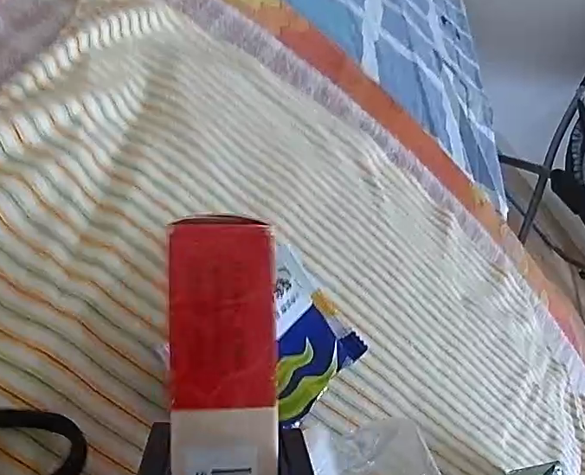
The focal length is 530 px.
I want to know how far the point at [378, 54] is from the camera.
63.0 cm.
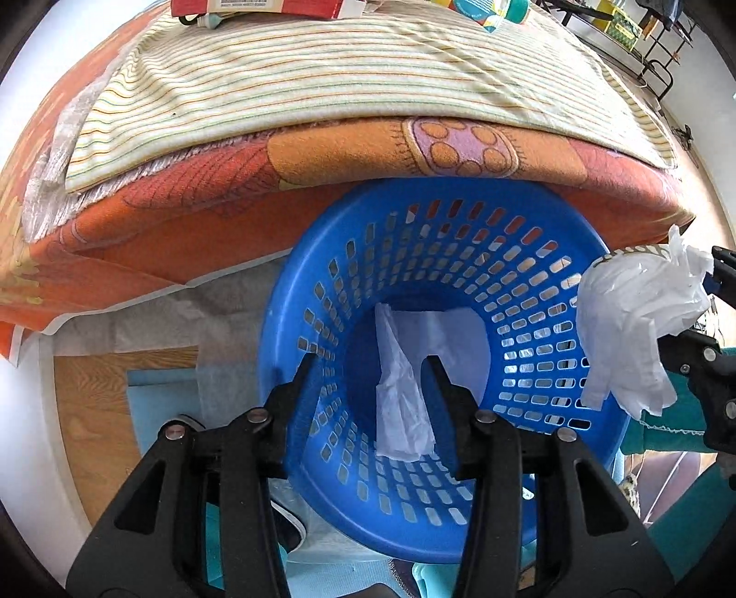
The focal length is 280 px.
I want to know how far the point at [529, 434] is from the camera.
6.9 cm.
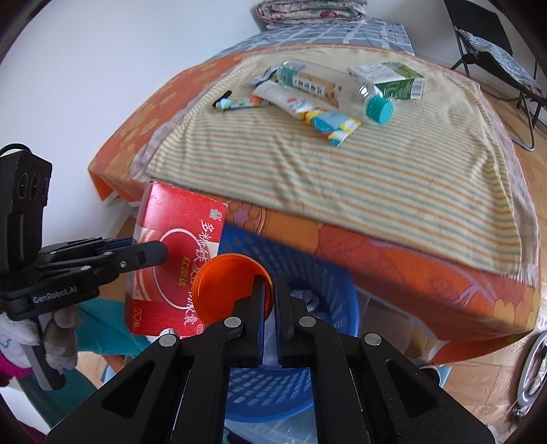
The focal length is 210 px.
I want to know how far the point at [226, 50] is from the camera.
84.1 cm.
